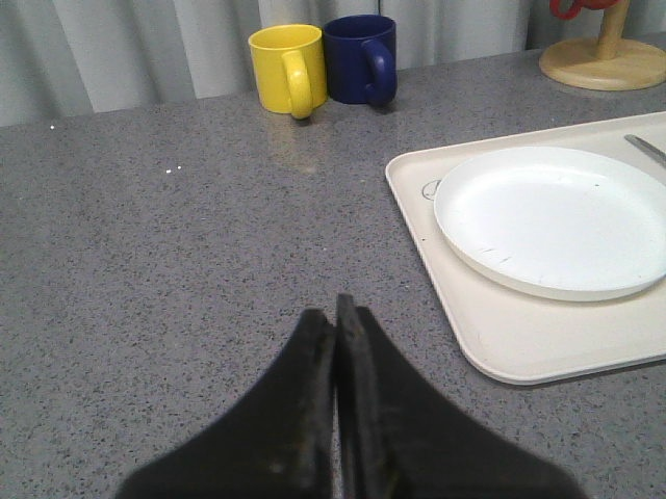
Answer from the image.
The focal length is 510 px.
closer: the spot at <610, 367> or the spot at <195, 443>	the spot at <195, 443>
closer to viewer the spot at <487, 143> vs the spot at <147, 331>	the spot at <147, 331>
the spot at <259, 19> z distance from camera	0.657 m
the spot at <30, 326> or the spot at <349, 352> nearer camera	the spot at <349, 352>
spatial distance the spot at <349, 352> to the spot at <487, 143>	0.448 m
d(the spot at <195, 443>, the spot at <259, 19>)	0.664 m
